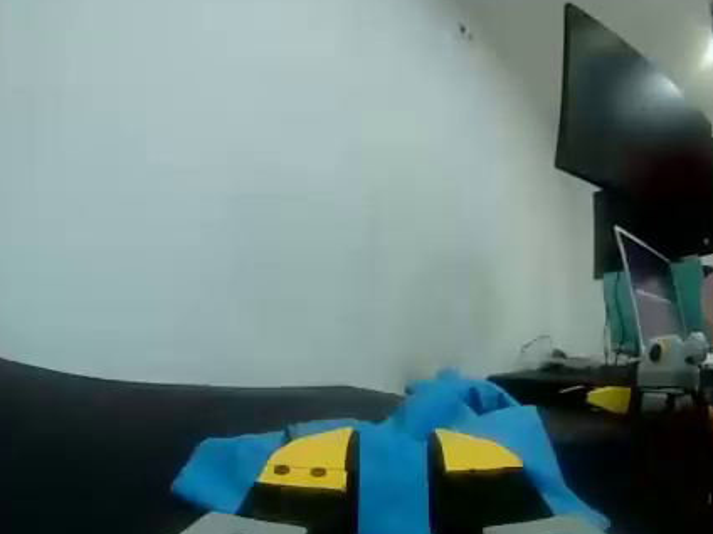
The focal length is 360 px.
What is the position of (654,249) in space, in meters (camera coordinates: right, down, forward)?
(0.718, -0.048, 0.639)

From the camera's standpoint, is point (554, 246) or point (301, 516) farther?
point (554, 246)

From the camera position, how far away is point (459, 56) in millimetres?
1160

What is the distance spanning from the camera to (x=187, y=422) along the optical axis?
33.9cm

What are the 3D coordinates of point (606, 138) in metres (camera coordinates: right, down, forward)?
(0.438, -0.236, 0.491)

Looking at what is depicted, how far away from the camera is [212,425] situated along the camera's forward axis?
13.44 inches

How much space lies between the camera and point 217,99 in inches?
23.74

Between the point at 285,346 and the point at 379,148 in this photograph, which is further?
the point at 379,148

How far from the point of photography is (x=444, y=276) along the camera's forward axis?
97.0 centimetres

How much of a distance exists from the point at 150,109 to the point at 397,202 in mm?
617

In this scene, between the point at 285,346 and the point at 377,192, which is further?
the point at 377,192

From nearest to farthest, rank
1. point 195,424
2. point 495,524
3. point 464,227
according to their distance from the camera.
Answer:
1. point 495,524
2. point 195,424
3. point 464,227

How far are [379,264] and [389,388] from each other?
302 millimetres

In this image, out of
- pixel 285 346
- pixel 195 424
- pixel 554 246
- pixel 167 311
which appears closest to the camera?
pixel 195 424

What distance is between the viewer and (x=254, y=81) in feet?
2.147

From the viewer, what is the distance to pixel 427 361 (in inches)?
35.89

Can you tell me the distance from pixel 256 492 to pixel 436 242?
0.934 metres

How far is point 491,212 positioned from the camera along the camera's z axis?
3.746ft

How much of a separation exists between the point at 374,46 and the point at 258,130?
0.484 metres

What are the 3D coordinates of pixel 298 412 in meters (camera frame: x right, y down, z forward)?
(-0.082, 0.195, 0.451)

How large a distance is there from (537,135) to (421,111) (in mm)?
845

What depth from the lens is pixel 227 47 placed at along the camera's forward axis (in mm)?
612

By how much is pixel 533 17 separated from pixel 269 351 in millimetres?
1884
